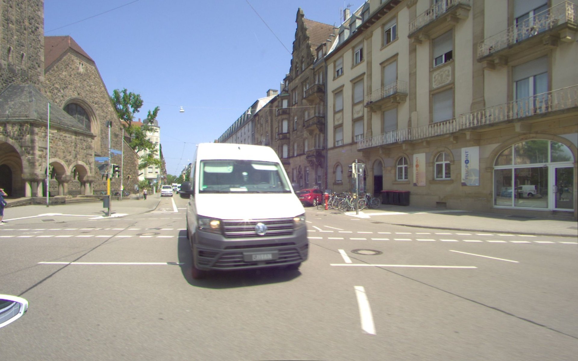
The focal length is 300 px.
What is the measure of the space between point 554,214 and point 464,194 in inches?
177

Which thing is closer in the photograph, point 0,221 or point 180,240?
point 180,240

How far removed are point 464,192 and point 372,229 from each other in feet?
30.1

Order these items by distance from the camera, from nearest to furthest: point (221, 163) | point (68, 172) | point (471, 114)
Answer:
point (221, 163)
point (471, 114)
point (68, 172)

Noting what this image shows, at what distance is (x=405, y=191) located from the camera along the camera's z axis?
2216 centimetres

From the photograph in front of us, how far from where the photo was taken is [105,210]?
836 inches

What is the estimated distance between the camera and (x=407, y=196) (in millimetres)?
21563

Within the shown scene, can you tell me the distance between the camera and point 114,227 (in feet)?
39.6

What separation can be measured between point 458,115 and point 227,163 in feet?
56.8

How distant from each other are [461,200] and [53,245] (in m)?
19.6

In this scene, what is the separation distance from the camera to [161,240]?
8891 mm

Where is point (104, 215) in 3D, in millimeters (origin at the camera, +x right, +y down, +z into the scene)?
(-11764, 1820, 18791)

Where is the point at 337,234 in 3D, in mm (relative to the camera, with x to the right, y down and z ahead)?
(1703, 1653, 10576)

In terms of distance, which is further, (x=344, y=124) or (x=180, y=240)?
(x=344, y=124)

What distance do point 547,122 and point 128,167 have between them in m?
54.5

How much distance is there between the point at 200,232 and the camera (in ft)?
15.1

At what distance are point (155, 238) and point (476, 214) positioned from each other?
629 inches

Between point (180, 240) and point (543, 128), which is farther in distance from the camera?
point (543, 128)

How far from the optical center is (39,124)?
2461 centimetres

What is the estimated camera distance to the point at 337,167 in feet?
104

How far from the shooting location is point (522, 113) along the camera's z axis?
14.0 m

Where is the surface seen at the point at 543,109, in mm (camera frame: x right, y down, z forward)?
(11402, -3279, 13241)

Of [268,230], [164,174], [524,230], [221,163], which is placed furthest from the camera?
[164,174]
